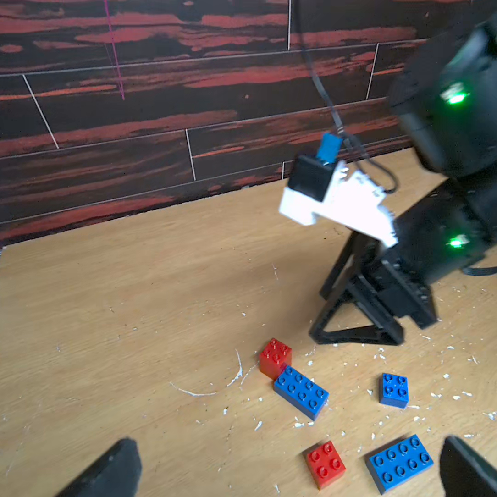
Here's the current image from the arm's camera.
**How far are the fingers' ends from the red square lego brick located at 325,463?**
28 centimeters

